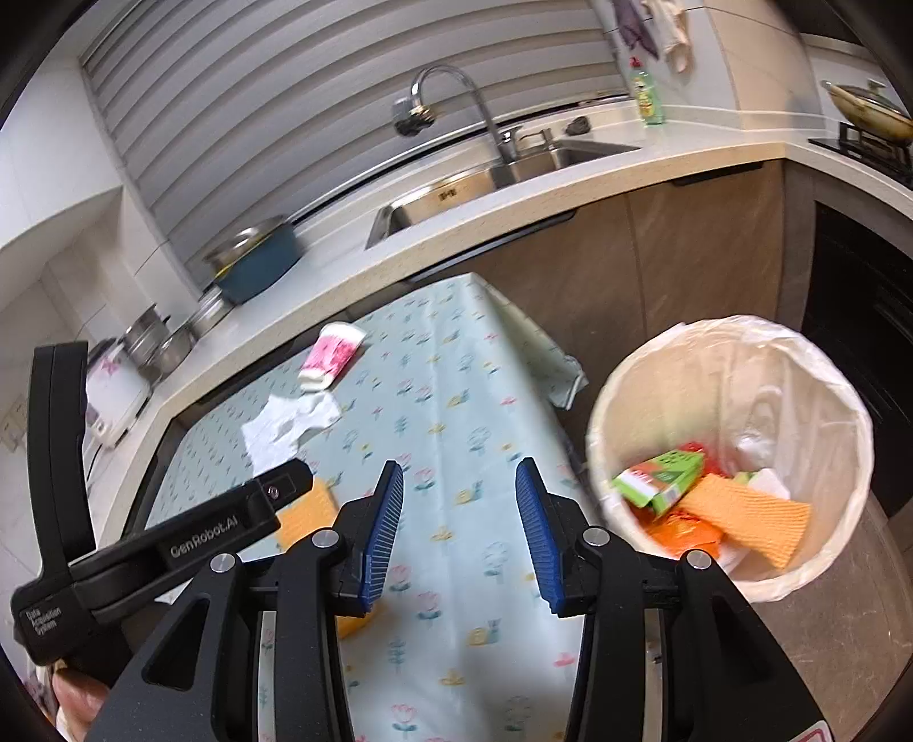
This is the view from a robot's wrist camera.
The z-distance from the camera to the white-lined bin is 27.2 cm.
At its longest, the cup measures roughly 10.5 cm.
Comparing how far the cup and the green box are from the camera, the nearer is the green box.
